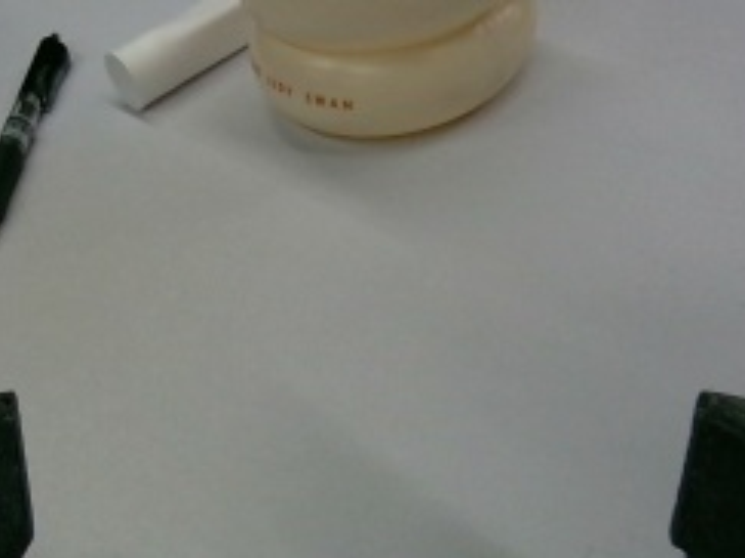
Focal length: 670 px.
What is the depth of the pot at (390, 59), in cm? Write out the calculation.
Actual span ~ 9.0 cm
Edge pixels: (255, 68), (519, 68)
Span in the image = 519 - 255 = 264 px
Distance from the camera = focal length * actual span / span in the image = 670 * 9.0 / 264 = 22.8 cm
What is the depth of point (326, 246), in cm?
21.1
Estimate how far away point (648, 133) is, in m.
0.214
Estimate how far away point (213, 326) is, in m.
0.200
